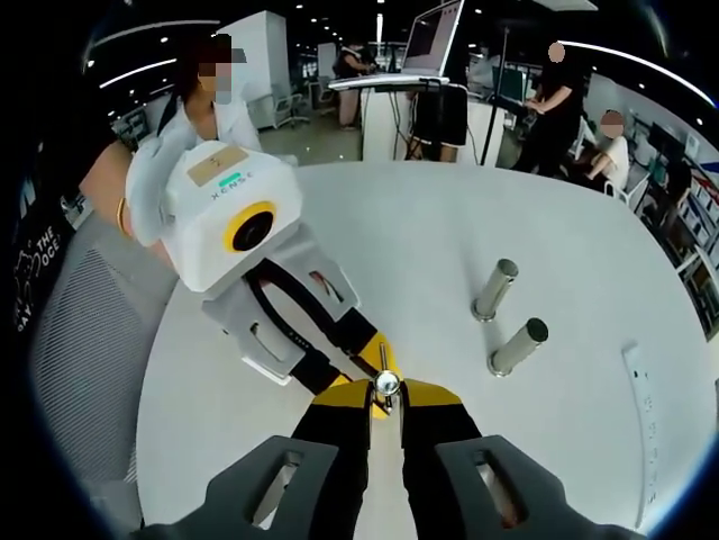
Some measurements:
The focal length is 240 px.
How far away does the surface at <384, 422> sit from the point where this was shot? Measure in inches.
Estimated at 6.0 in.
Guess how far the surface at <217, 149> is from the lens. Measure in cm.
Approximately 7.7 cm.
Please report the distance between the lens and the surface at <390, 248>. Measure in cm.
The surface at <390, 248> sits about 27.2 cm away.
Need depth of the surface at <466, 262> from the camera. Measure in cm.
It's roughly 25.7 cm from the lens.
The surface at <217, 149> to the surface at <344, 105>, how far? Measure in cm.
Straight line: 358.1 cm.
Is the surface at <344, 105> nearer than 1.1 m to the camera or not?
no
